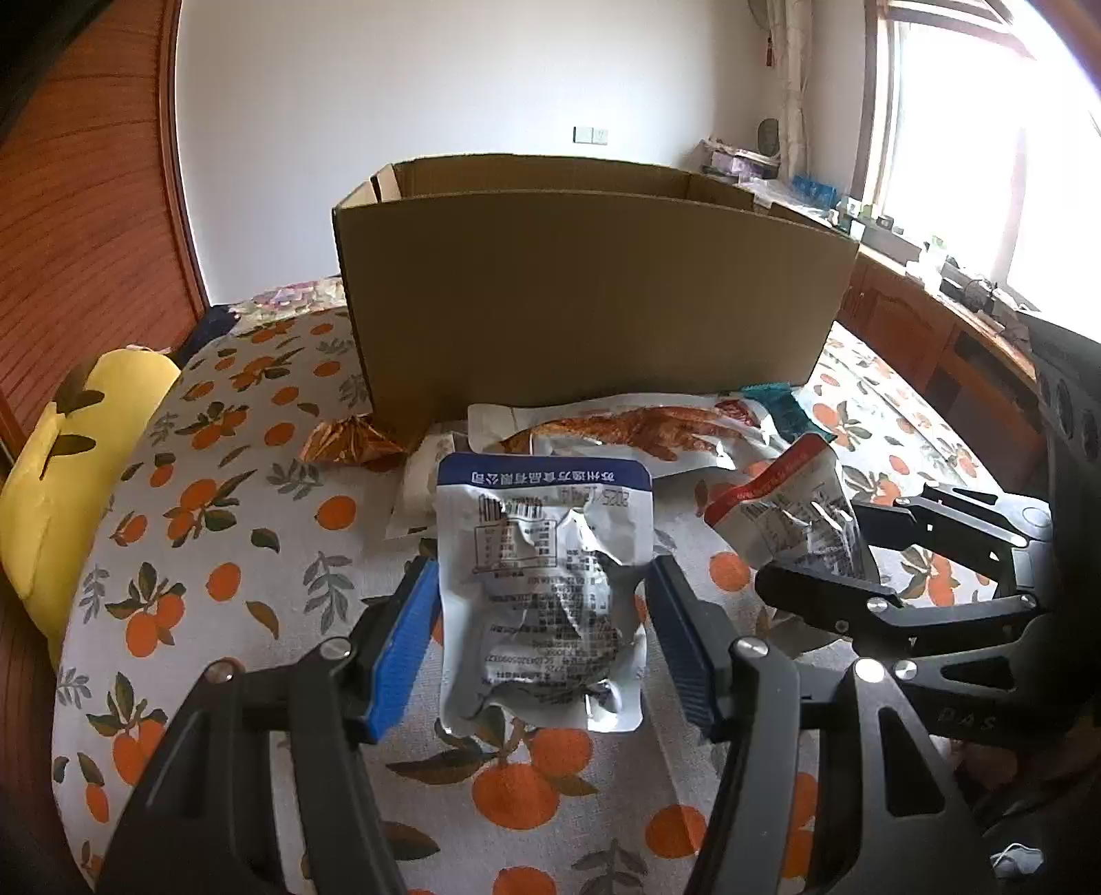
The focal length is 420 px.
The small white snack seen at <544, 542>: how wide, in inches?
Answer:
2.1 inches.
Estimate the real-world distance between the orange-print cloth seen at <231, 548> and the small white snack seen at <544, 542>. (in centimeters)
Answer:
15.8 centimeters.
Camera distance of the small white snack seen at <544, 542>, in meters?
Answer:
0.113 meters.
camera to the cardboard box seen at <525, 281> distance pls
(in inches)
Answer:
7.0 inches.
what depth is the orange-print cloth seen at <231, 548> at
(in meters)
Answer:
0.158 meters.
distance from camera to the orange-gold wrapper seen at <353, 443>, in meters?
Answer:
0.195 meters.
